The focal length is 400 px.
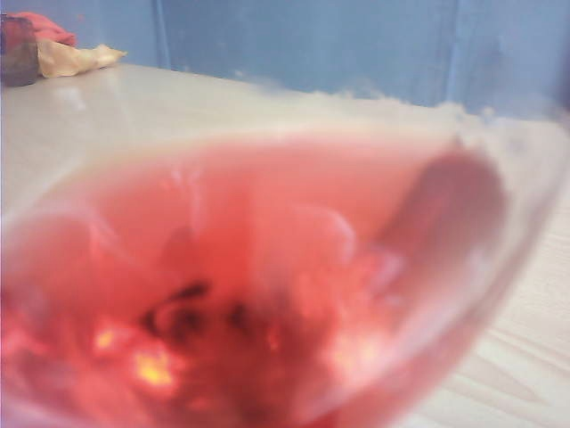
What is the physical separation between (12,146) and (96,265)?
0.31 m

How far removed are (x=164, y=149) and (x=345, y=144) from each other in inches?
7.94

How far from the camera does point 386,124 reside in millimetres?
497

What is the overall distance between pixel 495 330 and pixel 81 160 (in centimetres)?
40.5

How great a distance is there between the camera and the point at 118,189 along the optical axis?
0.36m

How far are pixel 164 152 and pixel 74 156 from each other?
9.5 cm

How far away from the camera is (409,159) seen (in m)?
0.41

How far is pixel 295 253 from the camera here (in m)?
0.27

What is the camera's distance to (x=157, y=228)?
0.962 feet

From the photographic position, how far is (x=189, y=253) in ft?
0.87

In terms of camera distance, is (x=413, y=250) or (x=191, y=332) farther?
(x=413, y=250)

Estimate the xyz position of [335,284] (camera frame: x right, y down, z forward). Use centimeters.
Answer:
(2.7, 4.3, 23.9)

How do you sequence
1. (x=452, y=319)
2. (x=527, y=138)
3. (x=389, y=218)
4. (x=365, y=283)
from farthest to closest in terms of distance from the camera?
(x=527, y=138) > (x=389, y=218) > (x=365, y=283) > (x=452, y=319)

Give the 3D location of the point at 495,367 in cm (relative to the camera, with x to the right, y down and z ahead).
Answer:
(9.7, 7.3, 19.3)

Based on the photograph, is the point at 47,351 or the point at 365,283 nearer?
the point at 47,351

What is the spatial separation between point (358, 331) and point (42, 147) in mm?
426

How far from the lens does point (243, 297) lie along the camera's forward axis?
22.6cm

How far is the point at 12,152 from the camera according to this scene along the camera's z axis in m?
0.45

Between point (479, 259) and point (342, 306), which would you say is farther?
point (479, 259)

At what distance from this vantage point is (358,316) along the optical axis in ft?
0.70

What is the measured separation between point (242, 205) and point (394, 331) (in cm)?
16.6

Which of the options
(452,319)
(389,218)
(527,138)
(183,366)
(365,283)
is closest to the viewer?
(183,366)

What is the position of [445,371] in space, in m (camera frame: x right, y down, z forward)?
(0.073, 0.074, 0.191)
